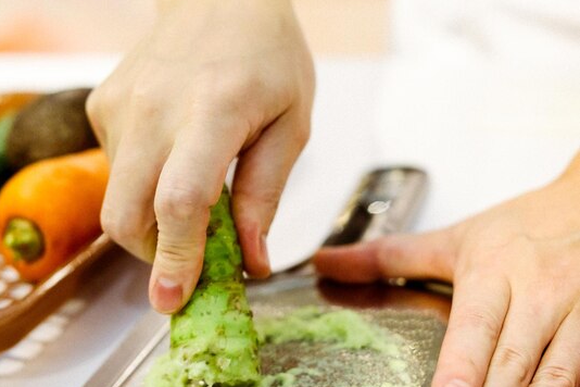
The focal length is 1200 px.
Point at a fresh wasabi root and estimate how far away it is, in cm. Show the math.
Pixel: (217, 313)
Opposite edges: (215, 383), (224, 189)
Apparent span = √((224 − 215)² + (383 − 189)²) = 194 px
Physical span ≈ 6.8 cm
Distance = focal length × physical span / apparent span = 1200 × 6.8 / 194 = 42.1 cm
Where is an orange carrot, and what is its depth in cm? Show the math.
Pixel: (50, 212)
Opposite edges: (9, 262), (101, 150)
Apparent span = √((101 − 9)² + (262 − 150)²) = 145 px
Physical span ≈ 6.2 cm
Distance = focal length × physical span / apparent span = 1200 × 6.2 / 145 = 51.3 cm
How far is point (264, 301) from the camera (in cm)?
48.1
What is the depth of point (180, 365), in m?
0.419
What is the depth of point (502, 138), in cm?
59.4
